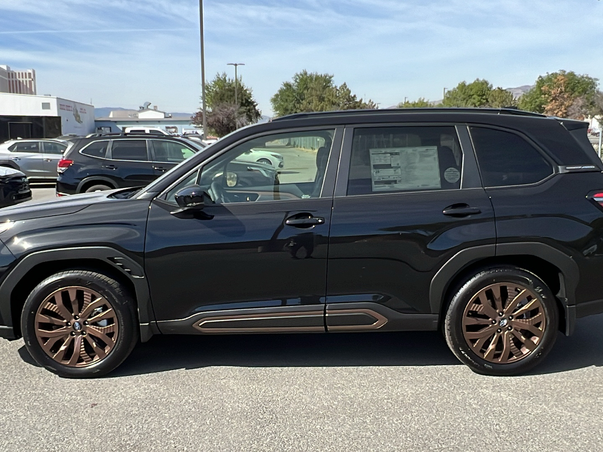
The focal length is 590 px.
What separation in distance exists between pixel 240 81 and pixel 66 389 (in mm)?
49061

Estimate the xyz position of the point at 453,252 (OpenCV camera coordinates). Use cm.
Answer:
(101, 18, 394)

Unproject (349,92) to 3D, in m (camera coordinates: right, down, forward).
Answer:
(4.34, -11.98, 53.06)

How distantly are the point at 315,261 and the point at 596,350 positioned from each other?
7.68ft

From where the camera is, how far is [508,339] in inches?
158

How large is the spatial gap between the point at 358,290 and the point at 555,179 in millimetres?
1563

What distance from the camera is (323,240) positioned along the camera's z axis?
3.92 m

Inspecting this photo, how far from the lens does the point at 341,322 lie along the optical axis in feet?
13.1

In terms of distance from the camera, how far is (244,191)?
4.16 metres

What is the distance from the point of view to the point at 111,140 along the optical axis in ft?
39.1

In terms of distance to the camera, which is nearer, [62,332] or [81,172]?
[62,332]

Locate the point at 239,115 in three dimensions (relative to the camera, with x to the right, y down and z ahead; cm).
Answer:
(-497, -894, 4788)

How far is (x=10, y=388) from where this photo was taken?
3.93 m

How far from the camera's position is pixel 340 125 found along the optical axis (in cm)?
415

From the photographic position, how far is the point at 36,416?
353 centimetres

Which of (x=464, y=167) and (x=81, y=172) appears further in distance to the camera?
(x=81, y=172)

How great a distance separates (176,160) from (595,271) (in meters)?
9.19

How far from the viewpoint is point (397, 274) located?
13.0 feet

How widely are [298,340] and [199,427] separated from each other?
61.8 inches

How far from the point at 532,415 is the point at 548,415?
91mm
